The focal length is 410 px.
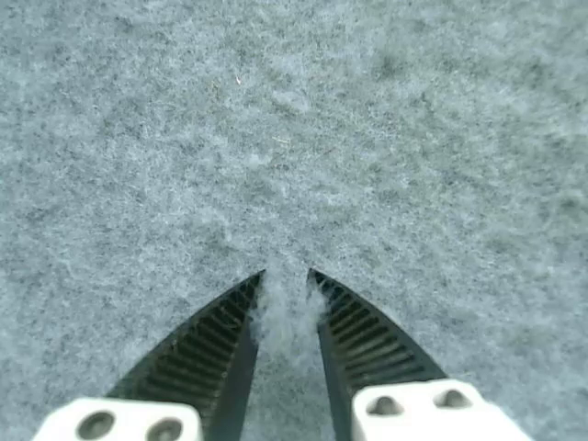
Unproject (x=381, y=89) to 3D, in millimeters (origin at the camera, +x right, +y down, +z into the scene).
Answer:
(29, -42, 135)

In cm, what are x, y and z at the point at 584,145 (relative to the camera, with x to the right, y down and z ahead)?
(8.9, -2.3, 12.7)

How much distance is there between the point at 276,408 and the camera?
0.132 m

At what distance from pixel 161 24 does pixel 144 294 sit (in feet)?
0.307

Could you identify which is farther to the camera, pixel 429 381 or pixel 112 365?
pixel 112 365

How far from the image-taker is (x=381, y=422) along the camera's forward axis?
0.068 m

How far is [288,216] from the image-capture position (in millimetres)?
136

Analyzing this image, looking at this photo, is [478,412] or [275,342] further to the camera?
[275,342]

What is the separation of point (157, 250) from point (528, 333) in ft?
0.393

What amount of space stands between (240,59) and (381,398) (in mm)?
115

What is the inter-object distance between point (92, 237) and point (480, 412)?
0.416 ft

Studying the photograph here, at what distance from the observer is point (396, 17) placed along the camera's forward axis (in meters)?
0.137

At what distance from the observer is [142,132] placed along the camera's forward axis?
14.4 cm

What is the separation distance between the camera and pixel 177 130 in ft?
0.467

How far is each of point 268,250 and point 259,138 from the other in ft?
0.123

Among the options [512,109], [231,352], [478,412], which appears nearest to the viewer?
[478,412]

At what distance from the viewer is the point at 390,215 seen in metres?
0.132

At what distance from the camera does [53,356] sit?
141 mm

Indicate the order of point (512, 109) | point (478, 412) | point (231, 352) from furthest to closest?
point (512, 109) → point (231, 352) → point (478, 412)

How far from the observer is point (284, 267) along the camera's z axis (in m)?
0.135

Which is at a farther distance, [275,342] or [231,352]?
[275,342]

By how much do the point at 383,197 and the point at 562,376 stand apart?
0.245 ft

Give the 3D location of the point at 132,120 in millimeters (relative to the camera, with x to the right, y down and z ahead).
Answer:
(-56, -34, 144)
